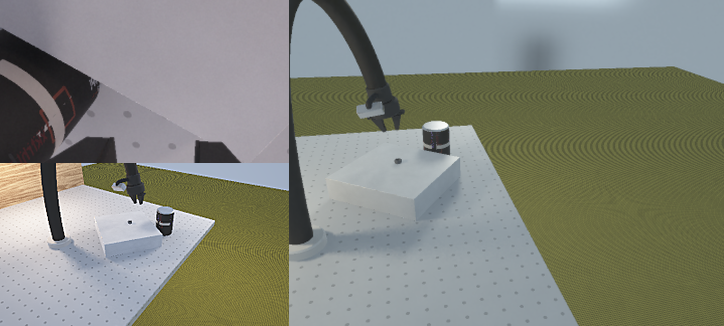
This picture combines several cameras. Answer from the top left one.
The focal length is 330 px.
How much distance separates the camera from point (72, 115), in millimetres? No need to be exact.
It's roughly 210 mm from the lens.
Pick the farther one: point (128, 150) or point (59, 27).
It's point (128, 150).
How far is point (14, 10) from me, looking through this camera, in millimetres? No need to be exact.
Estimated at 168 mm.
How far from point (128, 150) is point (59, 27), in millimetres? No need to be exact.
Looks like 142 mm.
